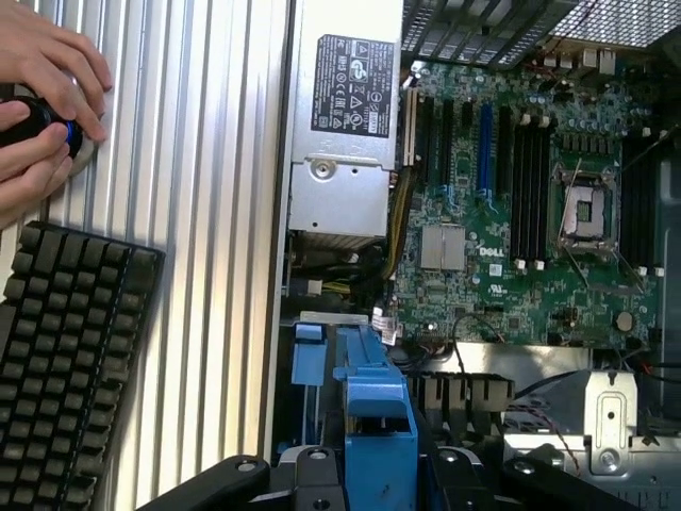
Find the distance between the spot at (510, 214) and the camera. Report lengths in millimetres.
Around 427 millimetres.
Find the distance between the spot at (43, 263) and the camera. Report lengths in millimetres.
Around 365 millimetres.
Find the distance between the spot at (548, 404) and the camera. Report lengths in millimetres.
Around 387 millimetres.
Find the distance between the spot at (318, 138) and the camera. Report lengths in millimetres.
Around 261 millimetres.
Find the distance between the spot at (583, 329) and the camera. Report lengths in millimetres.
Around 431 millimetres.
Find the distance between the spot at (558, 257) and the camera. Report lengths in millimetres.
Around 431 millimetres.
